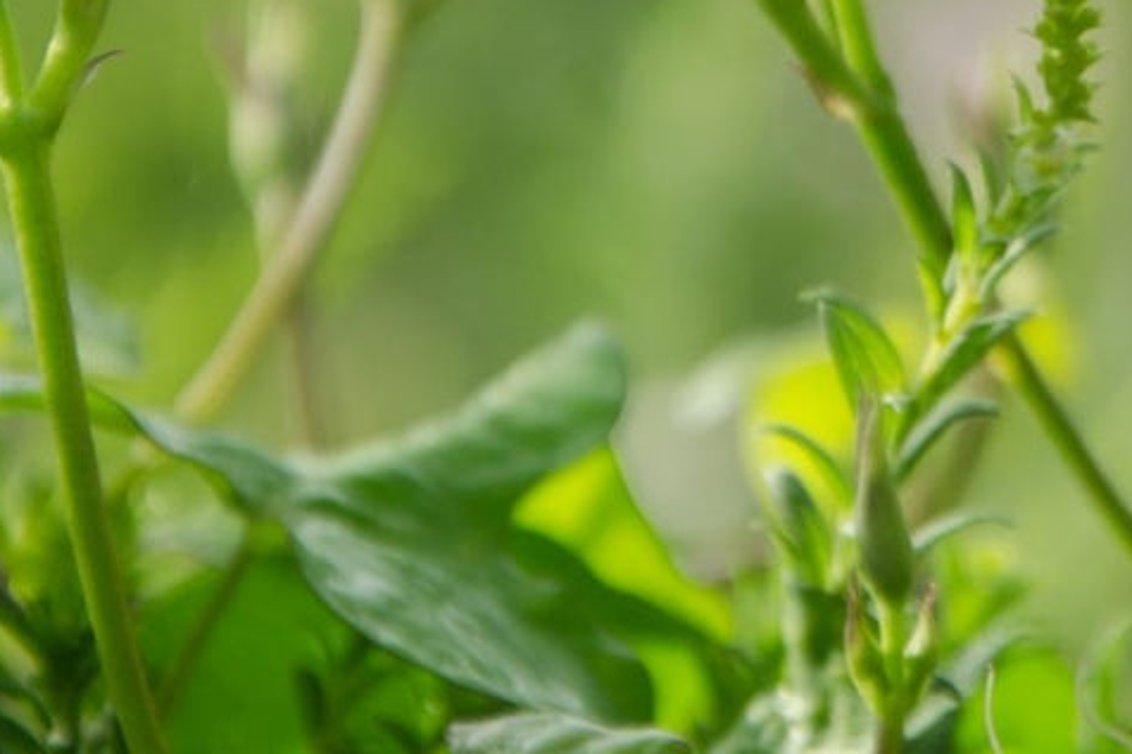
**camera to the green leaf at x=457, y=533 distance pls**
around 0.237 metres

**what is distance between the green stem at x=928, y=222 and the green leaf at x=457, y=533**
around 0.036 metres

